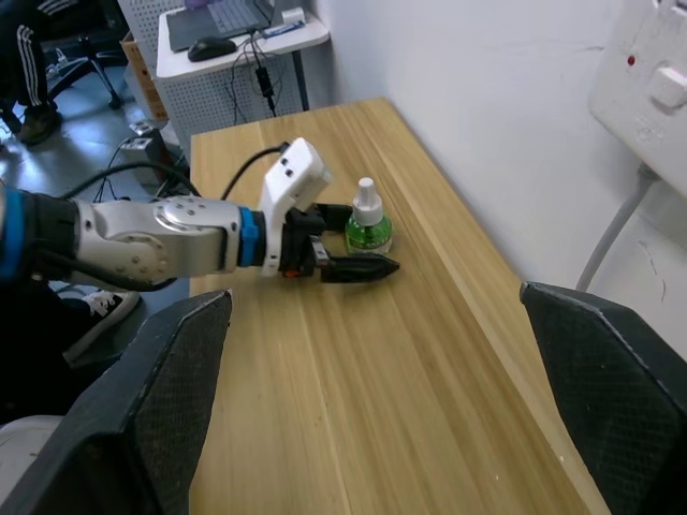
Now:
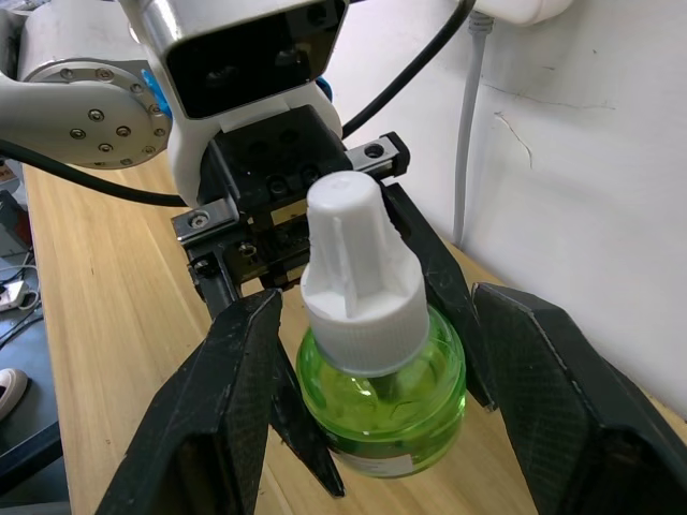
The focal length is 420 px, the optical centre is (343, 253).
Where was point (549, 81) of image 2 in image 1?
out of view
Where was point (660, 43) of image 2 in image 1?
out of view
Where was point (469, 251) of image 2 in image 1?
hidden
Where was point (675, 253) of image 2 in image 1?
out of view
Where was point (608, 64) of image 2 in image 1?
out of view
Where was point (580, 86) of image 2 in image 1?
out of view
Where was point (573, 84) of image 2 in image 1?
out of view
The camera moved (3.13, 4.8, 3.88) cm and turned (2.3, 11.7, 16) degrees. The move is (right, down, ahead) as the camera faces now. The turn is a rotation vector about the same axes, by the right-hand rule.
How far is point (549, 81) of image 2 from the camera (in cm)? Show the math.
Same point in image 1: out of view, so can't triangulate
Depth ≈ 22.6 cm
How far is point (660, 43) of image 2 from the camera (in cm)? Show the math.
Same point in image 1: out of view, so can't triangulate
Depth ≈ 17.6 cm
